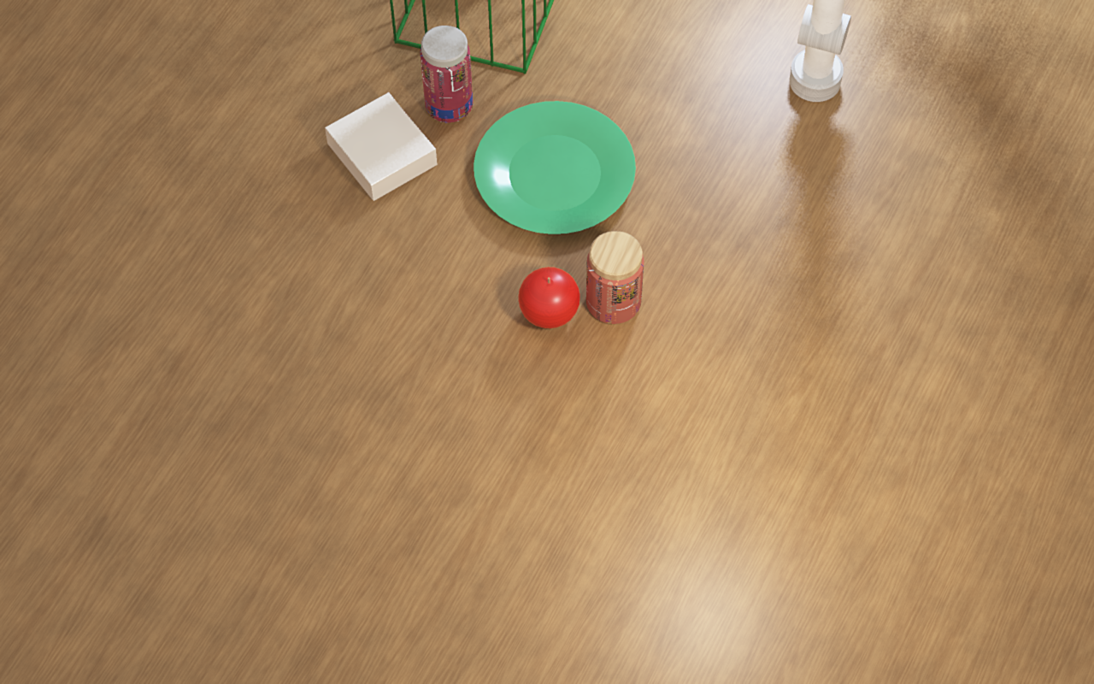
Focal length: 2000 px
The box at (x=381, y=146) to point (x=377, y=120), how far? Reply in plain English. That's roughly 0.04 metres.
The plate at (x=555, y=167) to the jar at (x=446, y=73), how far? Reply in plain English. That's roughly 0.19 metres.
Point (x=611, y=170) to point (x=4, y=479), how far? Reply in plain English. That's roughly 0.85 metres.
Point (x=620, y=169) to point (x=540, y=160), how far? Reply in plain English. That's roughly 0.11 metres.
